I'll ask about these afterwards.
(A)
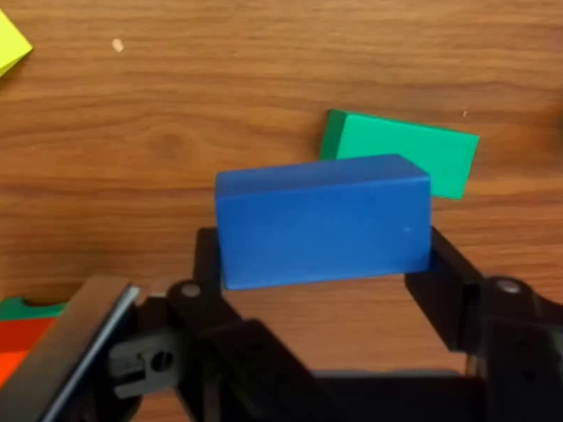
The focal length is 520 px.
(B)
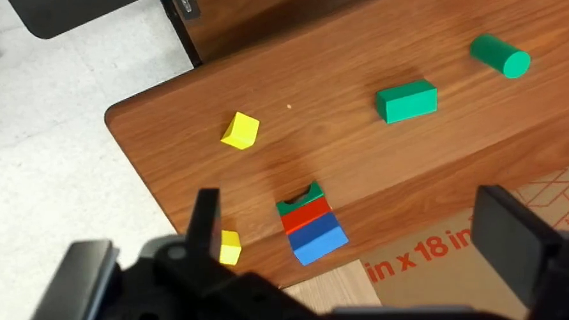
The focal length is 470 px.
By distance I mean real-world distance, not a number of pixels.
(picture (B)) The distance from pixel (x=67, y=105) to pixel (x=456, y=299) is one thousand ninety-seven millimetres.
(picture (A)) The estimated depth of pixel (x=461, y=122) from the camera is two hundred seventy millimetres.
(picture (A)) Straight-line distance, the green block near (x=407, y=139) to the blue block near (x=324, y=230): ninety-four millimetres.
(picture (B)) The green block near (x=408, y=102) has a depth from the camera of five hundred thirty-two millimetres.
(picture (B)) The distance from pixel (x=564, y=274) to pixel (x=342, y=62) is four hundred forty-two millimetres.
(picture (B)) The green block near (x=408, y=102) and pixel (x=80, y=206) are one thousand two hundred thirty-four millimetres apart.
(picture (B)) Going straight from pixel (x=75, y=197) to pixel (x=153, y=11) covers six hundred forty-one millimetres.
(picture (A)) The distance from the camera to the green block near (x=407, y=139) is two hundred thirty-four millimetres.
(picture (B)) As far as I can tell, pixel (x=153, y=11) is one thousand one hundred seventy-eight millimetres from the camera.
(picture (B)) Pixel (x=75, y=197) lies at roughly one thousand four hundred thirty-eight millimetres from the camera.
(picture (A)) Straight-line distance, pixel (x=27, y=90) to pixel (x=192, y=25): eighty-five millimetres.
